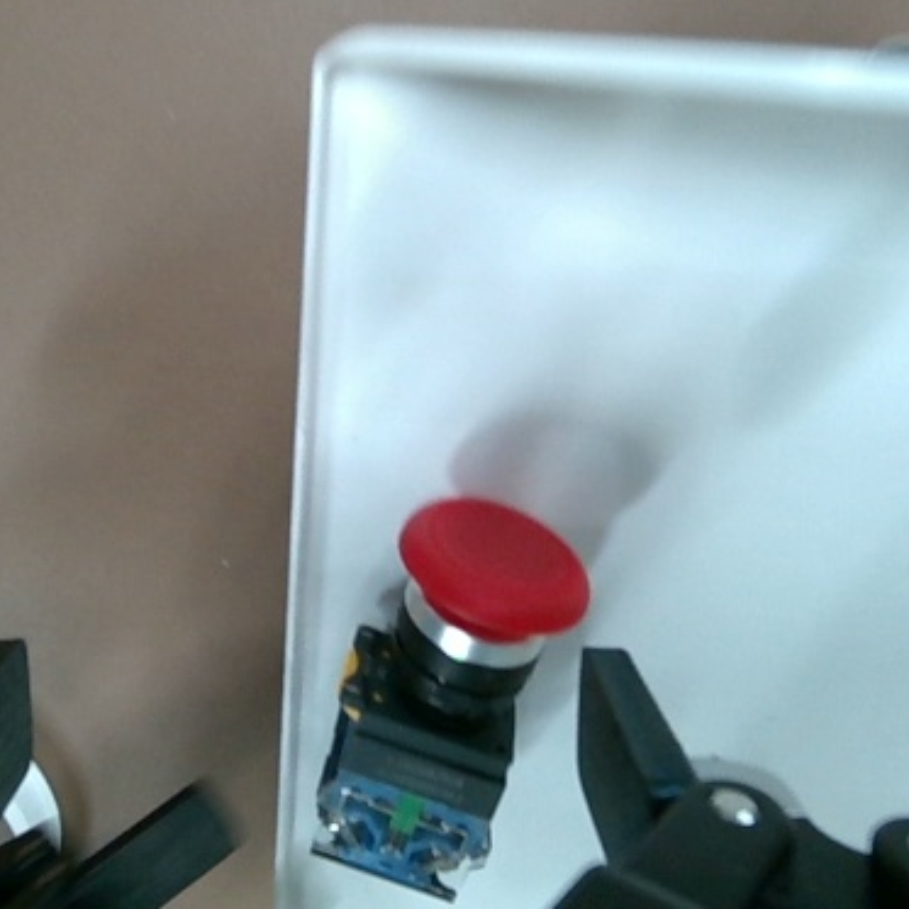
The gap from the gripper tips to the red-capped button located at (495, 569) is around 0.041 meters.
